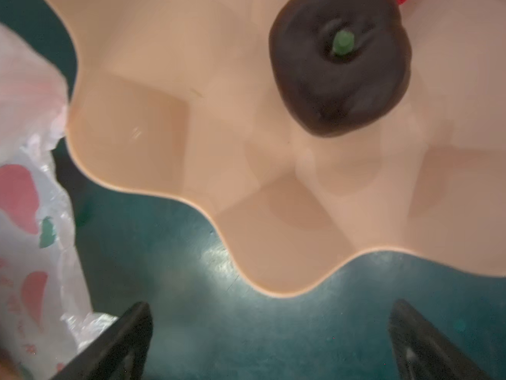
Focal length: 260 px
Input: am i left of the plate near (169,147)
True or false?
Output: false
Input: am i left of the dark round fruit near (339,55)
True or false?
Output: true
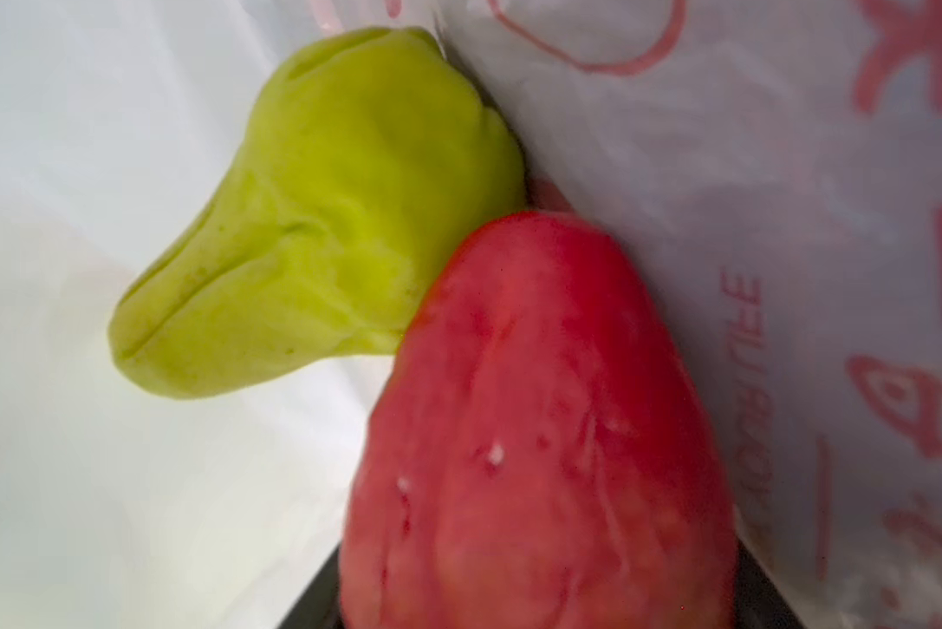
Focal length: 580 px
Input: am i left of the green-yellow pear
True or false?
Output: false
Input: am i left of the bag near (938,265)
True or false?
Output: true
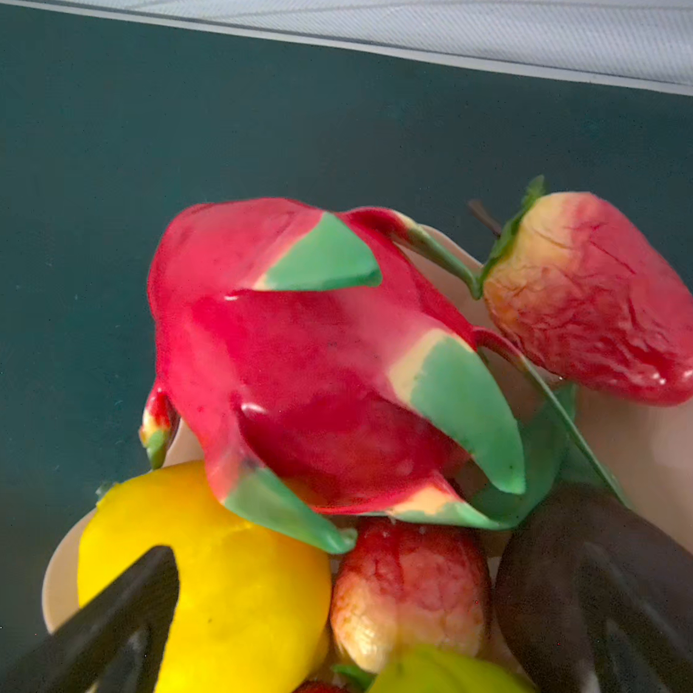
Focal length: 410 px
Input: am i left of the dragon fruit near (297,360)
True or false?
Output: false
